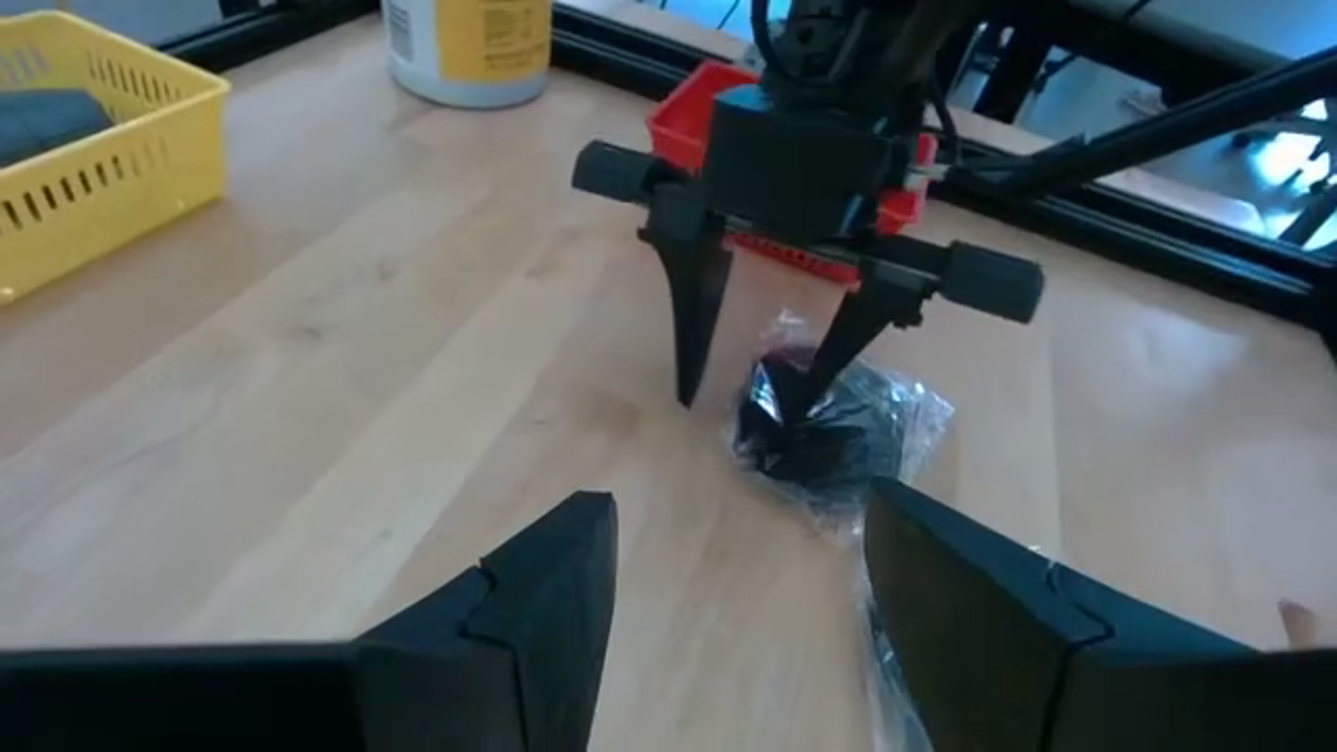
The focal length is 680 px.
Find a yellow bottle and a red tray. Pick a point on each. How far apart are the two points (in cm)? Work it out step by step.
Yellow bottle: pixel (471, 44), depth ~ 42.2 cm
Red tray: pixel (679, 118), depth ~ 39.5 cm
Difference in the image plane ~ 14.3 cm
Depth difference = 42.2 - 39.5 = 2.7 cm
Total distance = sqrt(difference in the image plane**2 + depth difference**2) = sqrt(14.3**2 + 2.7**2) = 14.6 cm
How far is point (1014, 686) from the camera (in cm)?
6.6
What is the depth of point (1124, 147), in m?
0.42
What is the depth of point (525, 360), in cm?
30.7
